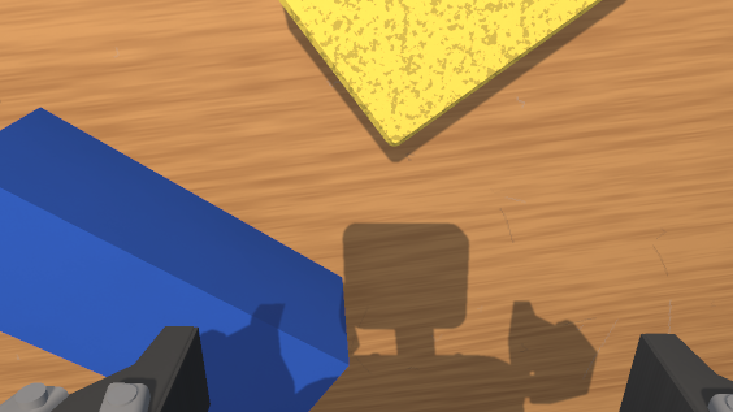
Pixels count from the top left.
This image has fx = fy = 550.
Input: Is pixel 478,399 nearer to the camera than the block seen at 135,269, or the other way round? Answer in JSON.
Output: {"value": "block seen at 135,269"}
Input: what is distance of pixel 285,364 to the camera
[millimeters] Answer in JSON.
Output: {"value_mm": 205}
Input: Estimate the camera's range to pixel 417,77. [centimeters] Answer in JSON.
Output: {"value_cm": 18.7}
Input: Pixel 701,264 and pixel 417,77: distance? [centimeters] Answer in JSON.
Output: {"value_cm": 18.9}
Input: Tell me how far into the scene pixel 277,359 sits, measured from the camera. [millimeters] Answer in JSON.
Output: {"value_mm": 204}
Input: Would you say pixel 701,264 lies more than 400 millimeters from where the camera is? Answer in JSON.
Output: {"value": false}
